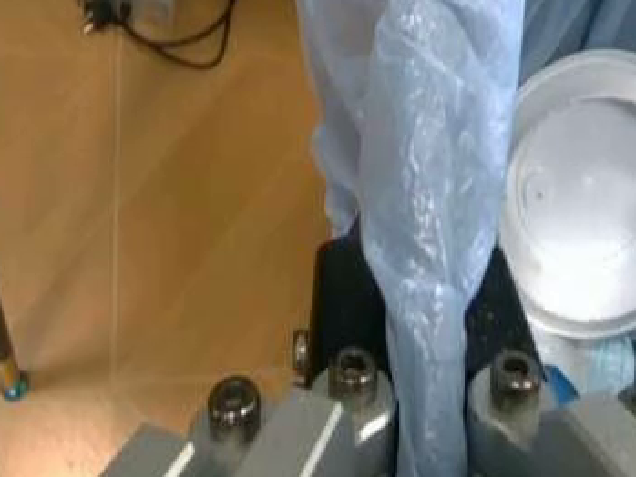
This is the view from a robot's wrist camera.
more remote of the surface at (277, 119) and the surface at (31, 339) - the surface at (277, 119)
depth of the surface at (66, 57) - 0.954 metres
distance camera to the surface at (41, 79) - 0.937 metres
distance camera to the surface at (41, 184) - 0.890 metres
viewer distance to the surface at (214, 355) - 0.859 metres
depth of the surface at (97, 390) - 0.821 metres
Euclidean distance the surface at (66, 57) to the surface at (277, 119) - 0.337 metres
